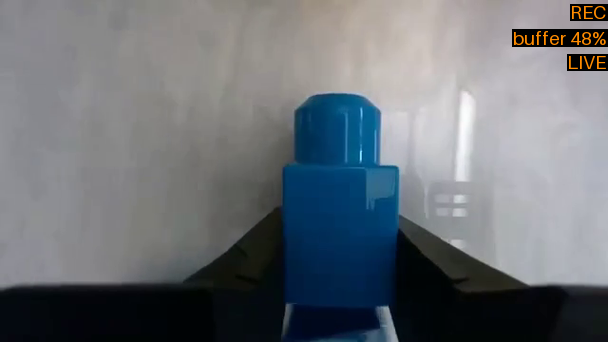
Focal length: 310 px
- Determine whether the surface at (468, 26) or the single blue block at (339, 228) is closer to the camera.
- the single blue block at (339, 228)
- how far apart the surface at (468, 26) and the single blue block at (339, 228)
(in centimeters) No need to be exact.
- ~9 cm
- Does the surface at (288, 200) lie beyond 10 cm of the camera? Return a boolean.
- false
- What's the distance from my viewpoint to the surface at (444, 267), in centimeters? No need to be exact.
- ~6 cm
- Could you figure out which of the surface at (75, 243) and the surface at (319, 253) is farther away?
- the surface at (75, 243)
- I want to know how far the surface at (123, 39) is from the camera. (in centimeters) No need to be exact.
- ~12 cm
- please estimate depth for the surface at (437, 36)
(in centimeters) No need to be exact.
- ~11 cm
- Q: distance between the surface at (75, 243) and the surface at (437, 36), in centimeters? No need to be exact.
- ~17 cm
